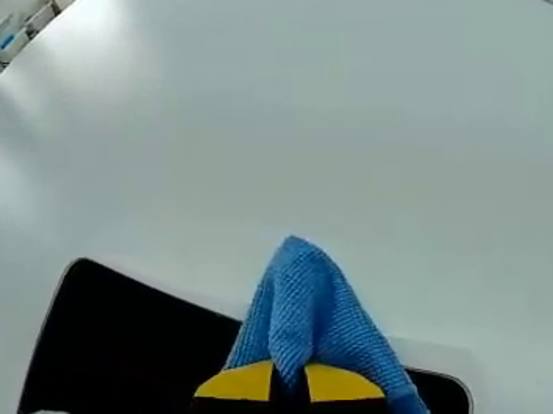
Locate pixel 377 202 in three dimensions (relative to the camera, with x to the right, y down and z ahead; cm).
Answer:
(5.1, -0.3, 16.1)

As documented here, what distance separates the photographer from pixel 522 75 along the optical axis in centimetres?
19.1

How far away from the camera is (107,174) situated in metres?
0.213

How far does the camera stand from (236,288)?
0.151m

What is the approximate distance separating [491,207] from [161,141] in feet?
0.686

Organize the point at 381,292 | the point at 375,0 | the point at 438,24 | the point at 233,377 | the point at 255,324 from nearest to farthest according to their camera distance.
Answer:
the point at 233,377, the point at 255,324, the point at 381,292, the point at 438,24, the point at 375,0

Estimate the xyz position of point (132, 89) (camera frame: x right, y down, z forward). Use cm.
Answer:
(-13.0, -10.7, 26.4)

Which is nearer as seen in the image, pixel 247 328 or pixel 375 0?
pixel 247 328

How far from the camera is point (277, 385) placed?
0.300ft

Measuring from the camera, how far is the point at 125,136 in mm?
229

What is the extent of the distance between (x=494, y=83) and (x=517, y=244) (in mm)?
129

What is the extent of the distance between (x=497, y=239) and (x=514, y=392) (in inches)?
2.97

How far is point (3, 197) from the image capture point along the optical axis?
0.237m

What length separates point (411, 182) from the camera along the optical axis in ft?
0.534

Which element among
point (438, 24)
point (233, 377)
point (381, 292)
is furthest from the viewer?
point (438, 24)

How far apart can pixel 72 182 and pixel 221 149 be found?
4.94 inches

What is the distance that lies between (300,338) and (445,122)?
15.5 cm

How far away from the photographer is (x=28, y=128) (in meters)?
0.288

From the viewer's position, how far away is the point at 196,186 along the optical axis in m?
0.188

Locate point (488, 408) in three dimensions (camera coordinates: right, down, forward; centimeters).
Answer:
(9.1, 8.5, 9.9)

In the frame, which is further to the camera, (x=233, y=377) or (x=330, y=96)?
(x=330, y=96)

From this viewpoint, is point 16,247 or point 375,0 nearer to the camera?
point 16,247

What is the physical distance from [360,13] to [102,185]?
265mm
